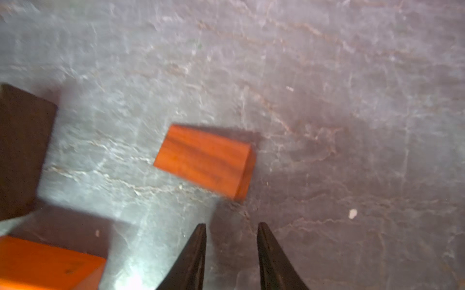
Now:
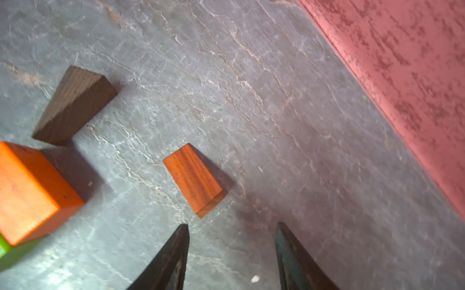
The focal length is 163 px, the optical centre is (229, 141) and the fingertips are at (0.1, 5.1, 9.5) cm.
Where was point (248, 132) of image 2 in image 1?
[250, 53]
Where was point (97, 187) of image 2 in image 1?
[108, 231]
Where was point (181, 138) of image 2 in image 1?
[173, 110]
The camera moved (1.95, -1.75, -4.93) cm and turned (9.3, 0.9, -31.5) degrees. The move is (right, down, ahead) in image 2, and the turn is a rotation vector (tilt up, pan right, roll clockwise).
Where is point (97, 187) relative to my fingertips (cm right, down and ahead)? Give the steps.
In image 1: (108, 231)
Lens distortion: small, but non-square pixels can throw off triangulation
Depth ~ 14.1 cm
Right of the camera ~ -11.5 cm
Down from the camera ~ 3.7 cm
Offset = (right, down, depth) - fingertips = (-11.5, 3.7, 14.1) - (0.1, 5.1, 9.5) = (-11.6, -1.4, 4.6) cm
Would the fingertips close on that exact spot? no
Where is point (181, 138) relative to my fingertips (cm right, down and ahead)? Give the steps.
In image 1: (173, 110)
Lens distortion: small
With the camera's turn undone = (173, 110) rotated by (-9.3, -0.9, 31.5) degrees = (189, 111)
Shift in y = 111 - 138 = -27 px
Pixels from centre = 111 - 141 = -30 px
Depth = (focal length * move down - pixels from centre * move ahead) / shift = (163 * (-1.75) - (-30) * (-4.93)) / (-27) = (-285.25 - 147.9) / (-27) = -433.15 / (-27) = 16.0 cm
Right of the camera = (x - centre x) * depth / focal length = (181 - 229) * 16.0 / 163 = -4.7 cm
Down from the camera = (y - centre y) * depth / focal length = (138 - 141) * 16.0 / 163 = -0.3 cm
Offset = (right, down, depth) - fingertips = (-4.7, -0.3, 16.0) - (0.1, 5.1, 9.5) = (-4.8, -5.4, 6.5) cm
Would the fingertips close on that exact spot? no
